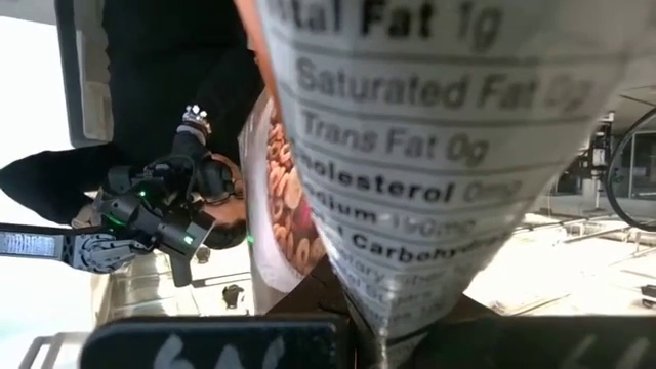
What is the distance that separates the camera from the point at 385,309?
0.190ft

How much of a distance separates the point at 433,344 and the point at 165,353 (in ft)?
0.126

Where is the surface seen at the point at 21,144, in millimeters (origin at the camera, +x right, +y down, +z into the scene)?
(-1888, -266, 2000)

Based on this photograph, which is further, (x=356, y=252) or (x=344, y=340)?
(x=356, y=252)

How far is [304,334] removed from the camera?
0.035 meters

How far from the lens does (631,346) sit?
0.035 metres

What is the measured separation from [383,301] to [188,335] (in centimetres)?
3.4

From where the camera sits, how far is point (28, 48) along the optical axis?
1.998m

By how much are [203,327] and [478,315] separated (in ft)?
0.146

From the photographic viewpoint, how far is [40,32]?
200.5cm

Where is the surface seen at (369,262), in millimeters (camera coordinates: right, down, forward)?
(7, 13, 57)

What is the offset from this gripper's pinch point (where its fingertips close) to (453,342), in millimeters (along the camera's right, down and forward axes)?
(7, 2, -64)

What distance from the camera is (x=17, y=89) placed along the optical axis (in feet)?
6.533

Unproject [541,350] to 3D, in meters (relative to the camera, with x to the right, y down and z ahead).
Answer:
(0.023, 0.018, 0.035)

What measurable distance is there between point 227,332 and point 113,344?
13 mm

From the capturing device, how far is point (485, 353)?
0.124 ft

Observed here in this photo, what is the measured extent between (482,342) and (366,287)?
24mm

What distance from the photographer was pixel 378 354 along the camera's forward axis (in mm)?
62

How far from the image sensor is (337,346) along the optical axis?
0.117 ft

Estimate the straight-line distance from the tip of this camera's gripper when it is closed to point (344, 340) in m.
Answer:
0.074

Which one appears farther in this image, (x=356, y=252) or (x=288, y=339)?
(x=356, y=252)
